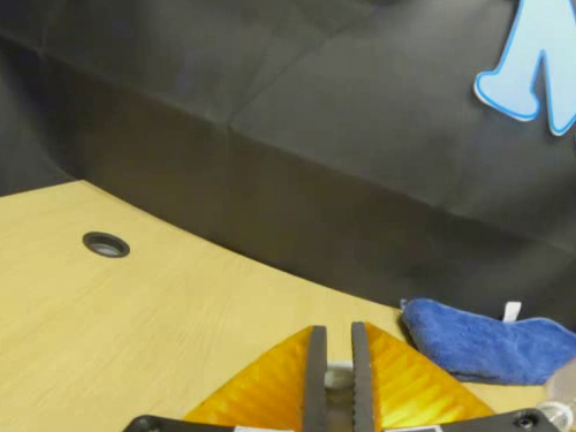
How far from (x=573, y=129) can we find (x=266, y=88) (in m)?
0.505

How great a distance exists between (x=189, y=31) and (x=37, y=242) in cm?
37.6

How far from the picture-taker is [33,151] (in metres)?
0.521

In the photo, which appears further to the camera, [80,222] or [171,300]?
[80,222]

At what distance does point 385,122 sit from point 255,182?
20.6 cm

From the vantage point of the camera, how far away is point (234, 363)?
0.296 meters

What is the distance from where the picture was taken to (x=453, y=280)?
21.20 inches

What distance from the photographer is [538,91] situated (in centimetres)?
45.3

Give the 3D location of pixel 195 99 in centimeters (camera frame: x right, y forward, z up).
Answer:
(-13.4, 48.1, 18.0)

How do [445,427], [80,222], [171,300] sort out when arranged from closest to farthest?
1. [445,427]
2. [171,300]
3. [80,222]

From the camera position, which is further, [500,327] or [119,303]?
[500,327]

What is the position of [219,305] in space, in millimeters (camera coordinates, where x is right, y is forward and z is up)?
(-76, 388, -112)

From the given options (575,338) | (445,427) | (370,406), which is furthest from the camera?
(575,338)

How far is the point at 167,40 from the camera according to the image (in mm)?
458

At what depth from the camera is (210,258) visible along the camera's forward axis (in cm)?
50.0

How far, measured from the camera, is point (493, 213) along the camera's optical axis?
0.503 metres

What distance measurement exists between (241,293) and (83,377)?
0.827 feet

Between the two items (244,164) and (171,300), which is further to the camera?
(244,164)

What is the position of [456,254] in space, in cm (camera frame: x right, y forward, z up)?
(25.7, 52.4, -7.3)

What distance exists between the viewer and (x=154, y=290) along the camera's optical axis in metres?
0.362

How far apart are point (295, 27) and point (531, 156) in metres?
0.427

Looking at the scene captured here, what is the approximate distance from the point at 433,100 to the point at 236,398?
50.0 cm

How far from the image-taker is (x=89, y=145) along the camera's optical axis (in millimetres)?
520
